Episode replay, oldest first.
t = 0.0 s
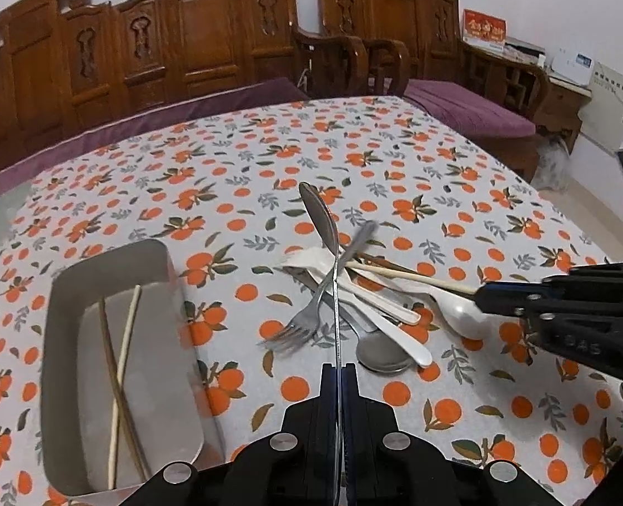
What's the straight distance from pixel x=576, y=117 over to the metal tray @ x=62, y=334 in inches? 79.4
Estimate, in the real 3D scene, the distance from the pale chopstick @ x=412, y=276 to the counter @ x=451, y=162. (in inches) 11.6
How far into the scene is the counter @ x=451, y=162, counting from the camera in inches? 20.2
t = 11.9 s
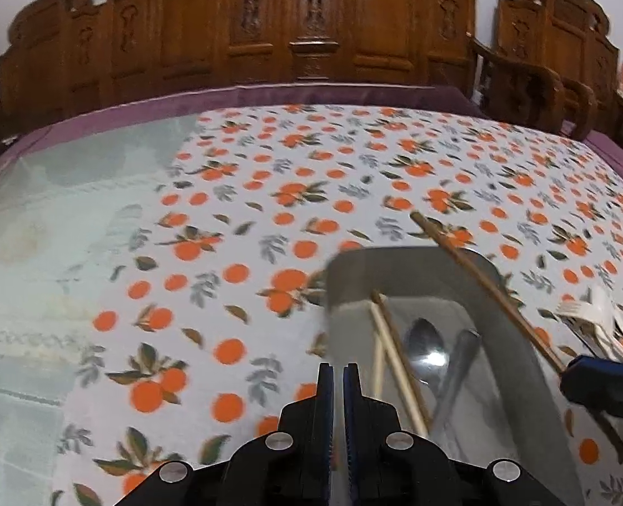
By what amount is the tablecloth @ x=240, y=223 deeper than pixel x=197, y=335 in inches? 3.7
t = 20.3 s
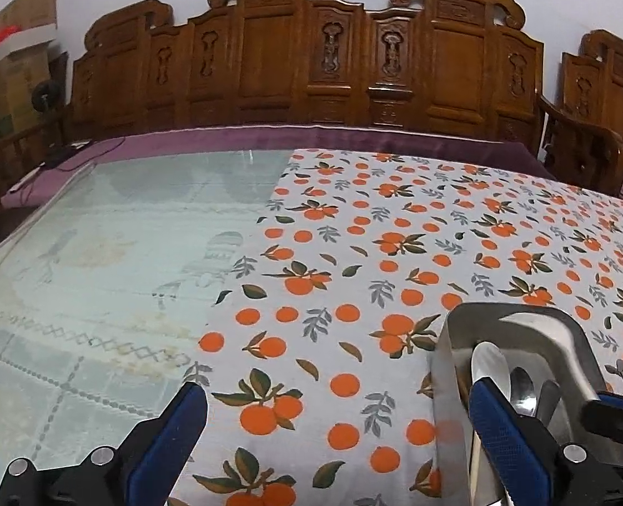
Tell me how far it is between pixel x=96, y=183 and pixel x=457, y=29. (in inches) 49.3
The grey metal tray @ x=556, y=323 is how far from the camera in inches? 8.6
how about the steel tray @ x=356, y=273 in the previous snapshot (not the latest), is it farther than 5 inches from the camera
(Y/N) Y
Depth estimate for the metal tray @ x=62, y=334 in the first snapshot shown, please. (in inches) 9.3
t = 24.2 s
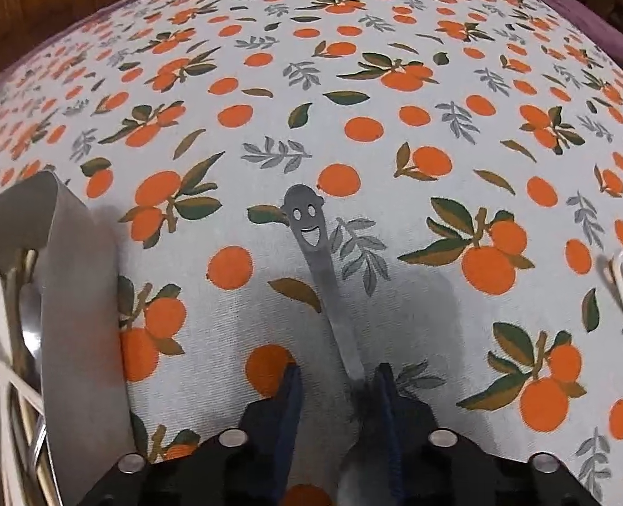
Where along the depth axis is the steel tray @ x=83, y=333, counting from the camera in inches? 4.3
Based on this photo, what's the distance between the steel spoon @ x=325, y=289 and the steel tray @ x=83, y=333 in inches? 4.0
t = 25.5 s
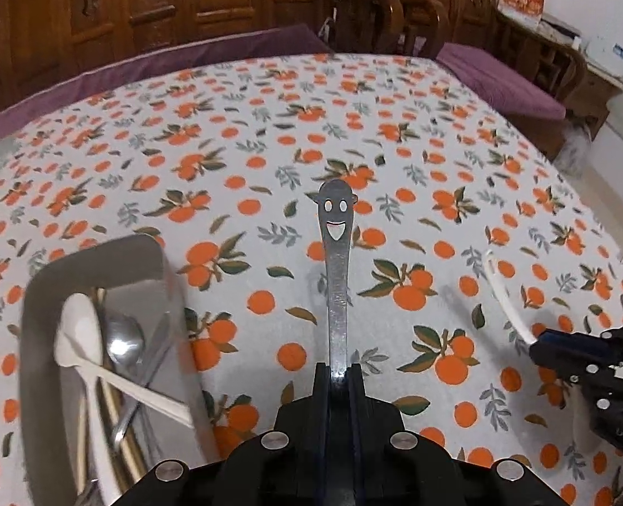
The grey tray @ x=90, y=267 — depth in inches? 8.8
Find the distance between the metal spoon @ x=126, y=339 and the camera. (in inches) 8.3
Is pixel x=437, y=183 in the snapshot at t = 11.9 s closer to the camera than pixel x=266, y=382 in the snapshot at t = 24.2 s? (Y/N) N
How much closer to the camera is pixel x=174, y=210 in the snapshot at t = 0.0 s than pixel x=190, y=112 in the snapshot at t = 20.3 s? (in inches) 33.7
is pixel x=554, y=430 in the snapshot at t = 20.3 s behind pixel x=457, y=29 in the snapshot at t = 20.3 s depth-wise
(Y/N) N
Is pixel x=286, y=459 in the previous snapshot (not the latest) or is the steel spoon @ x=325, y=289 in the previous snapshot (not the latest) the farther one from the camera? steel spoon @ x=325, y=289 in the previous snapshot (not the latest)
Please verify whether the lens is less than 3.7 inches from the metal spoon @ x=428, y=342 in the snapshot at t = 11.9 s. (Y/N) N
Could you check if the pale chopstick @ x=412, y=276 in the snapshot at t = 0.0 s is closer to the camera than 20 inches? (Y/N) Y
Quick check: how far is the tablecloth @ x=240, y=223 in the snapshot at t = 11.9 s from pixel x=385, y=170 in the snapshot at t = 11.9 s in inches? 7.5
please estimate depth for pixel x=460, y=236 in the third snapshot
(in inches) 15.6
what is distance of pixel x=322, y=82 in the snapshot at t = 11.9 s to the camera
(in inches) 42.5
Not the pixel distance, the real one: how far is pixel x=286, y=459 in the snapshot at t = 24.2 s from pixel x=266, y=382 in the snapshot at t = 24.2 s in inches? 2.1
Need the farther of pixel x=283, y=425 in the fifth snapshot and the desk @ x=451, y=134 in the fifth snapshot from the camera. desk @ x=451, y=134 in the fifth snapshot
